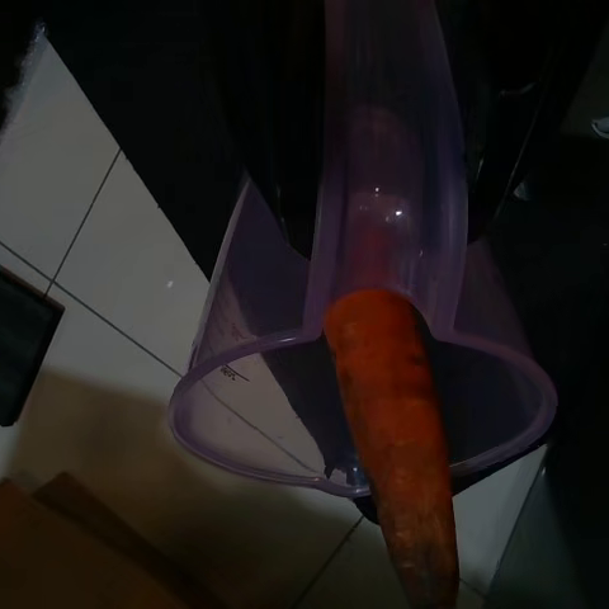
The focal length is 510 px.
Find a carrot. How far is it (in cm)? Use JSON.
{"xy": [371, 324], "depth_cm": 9.6}
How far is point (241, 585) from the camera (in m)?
0.83
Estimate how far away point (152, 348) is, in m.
0.79
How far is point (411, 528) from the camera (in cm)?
10.5
